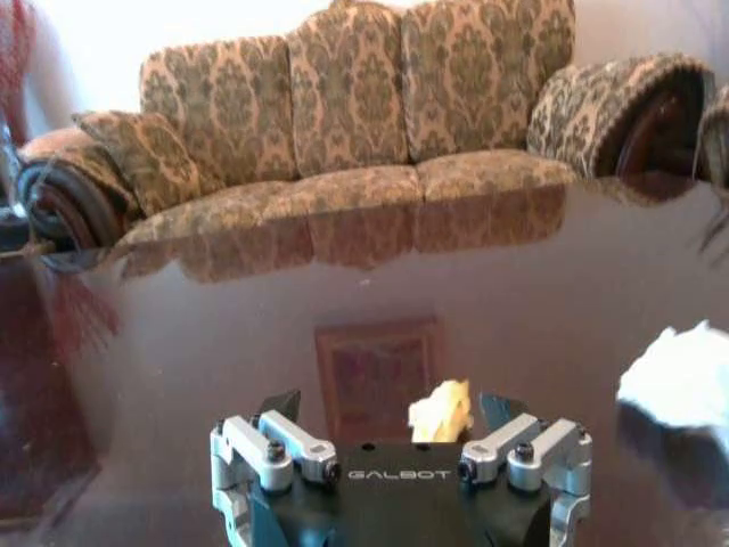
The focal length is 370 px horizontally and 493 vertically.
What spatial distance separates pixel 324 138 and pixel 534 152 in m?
0.916

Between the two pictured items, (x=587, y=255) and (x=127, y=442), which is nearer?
(x=127, y=442)

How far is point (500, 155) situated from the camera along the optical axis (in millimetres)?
1436

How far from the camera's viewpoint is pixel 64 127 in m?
2.112

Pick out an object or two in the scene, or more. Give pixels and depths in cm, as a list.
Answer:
- tissue [684, 377]: 26.3 cm
- scrap [442, 414]: 26.9 cm

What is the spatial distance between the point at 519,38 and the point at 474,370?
1.595m

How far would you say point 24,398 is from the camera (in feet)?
1.288

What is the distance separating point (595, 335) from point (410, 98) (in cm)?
145.2

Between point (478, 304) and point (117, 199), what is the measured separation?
4.561ft

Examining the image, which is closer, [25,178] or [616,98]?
[616,98]

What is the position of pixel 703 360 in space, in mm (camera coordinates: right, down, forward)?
(235, 43, 257)

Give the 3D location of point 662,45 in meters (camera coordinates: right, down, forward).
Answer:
(1.451, -0.863, 1.808)

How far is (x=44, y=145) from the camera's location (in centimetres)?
155.6

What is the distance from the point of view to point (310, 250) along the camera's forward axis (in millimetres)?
684

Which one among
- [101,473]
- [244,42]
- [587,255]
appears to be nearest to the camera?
[101,473]

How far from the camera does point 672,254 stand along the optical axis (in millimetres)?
482

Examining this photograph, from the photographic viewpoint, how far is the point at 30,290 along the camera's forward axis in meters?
0.695

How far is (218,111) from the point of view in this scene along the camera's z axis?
1718 millimetres
